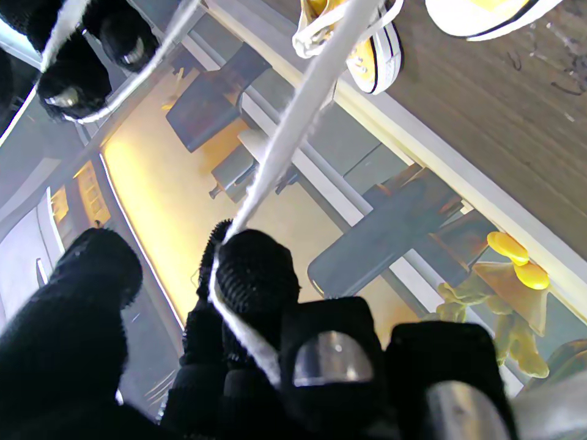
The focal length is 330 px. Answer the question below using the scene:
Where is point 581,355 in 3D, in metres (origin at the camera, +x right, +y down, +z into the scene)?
(0.331, 0.156, 0.382)

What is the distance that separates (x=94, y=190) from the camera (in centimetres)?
78.6

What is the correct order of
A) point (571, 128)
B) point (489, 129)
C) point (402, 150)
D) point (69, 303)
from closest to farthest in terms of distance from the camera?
point (69, 303) < point (571, 128) < point (489, 129) < point (402, 150)

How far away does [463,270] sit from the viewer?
445 millimetres

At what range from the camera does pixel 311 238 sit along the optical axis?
0.545 meters

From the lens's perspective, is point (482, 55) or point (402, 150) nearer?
point (482, 55)

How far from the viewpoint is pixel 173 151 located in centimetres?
71.2

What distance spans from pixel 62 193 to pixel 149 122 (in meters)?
0.311

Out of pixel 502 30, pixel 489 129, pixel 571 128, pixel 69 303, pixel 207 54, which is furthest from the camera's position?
pixel 207 54

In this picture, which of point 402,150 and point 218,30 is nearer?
point 402,150

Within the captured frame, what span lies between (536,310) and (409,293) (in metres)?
0.146

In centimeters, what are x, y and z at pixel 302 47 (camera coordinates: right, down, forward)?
(0.9, -17.5, 34.9)

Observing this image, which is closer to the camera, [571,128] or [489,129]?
[571,128]

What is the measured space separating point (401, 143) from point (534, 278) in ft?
0.836

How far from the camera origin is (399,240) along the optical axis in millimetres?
487

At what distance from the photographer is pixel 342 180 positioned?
1.805 ft

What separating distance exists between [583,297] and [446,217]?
0.173 meters

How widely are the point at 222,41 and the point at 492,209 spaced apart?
626 mm

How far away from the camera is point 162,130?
74.0 cm

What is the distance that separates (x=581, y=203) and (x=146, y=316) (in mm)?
682

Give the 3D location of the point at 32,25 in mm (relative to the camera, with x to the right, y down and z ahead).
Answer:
(-118, -88, 150)

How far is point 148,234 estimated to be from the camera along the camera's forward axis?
689mm

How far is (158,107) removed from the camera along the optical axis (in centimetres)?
76.1
